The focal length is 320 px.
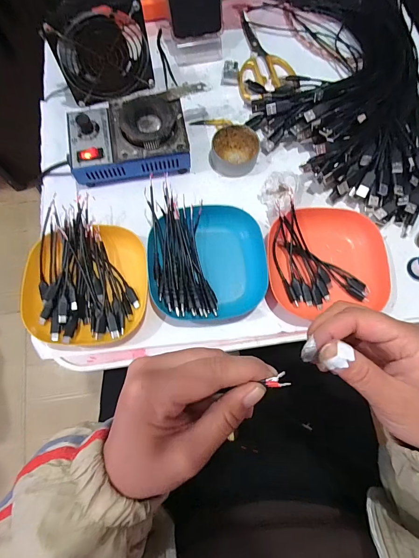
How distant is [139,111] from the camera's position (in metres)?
0.402

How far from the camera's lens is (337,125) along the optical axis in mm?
414

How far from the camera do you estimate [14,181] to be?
0.973m

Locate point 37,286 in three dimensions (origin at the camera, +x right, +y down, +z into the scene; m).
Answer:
(-0.200, 0.008, 0.372)

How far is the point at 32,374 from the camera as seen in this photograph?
852 millimetres

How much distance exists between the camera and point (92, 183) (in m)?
0.427

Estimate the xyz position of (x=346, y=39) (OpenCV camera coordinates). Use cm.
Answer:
(21.2, -37.2, 49.5)

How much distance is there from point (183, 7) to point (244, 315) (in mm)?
444

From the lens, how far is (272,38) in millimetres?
507

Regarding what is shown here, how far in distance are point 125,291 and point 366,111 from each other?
1.299 ft

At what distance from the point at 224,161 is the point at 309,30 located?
28.3 cm

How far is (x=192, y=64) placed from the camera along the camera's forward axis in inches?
19.49

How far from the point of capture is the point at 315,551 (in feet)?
0.720

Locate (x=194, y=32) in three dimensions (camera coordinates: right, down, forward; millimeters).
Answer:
(-22, -367, 476)

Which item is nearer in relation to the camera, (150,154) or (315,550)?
(315,550)

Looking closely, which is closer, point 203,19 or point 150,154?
point 150,154

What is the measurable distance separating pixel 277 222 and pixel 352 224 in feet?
0.307

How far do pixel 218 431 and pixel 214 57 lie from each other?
535 mm

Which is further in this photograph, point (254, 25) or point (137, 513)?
point (254, 25)

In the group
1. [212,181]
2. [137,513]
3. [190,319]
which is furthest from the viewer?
[212,181]

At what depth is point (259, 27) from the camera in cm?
51.2

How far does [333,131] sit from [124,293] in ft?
1.104

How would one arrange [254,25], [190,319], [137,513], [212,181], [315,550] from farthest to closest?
[254,25], [212,181], [190,319], [315,550], [137,513]
